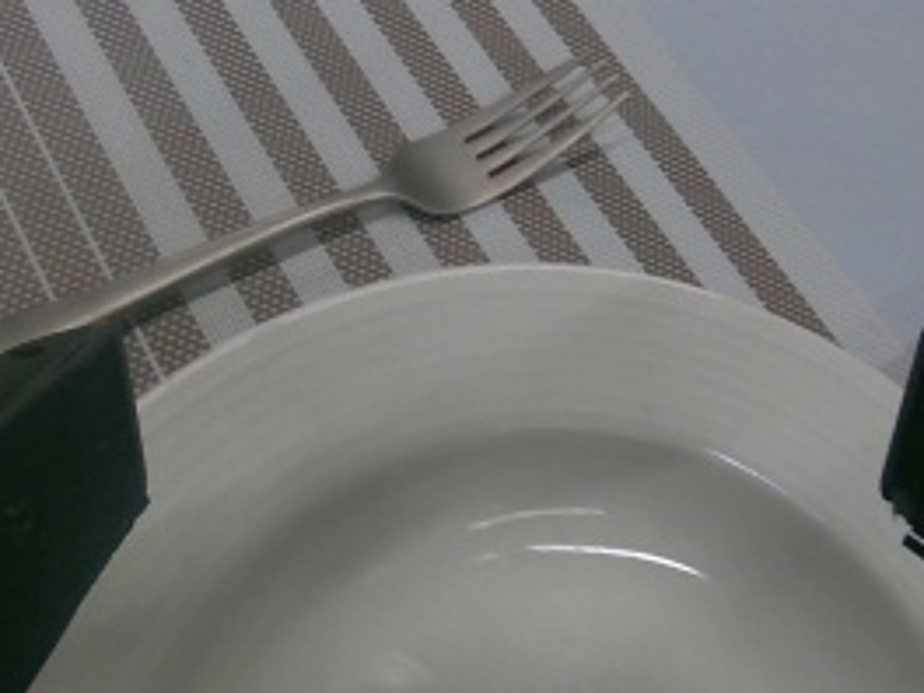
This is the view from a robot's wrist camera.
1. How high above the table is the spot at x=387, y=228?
0.000 m
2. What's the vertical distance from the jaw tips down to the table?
0.059 m
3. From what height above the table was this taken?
0.156 m
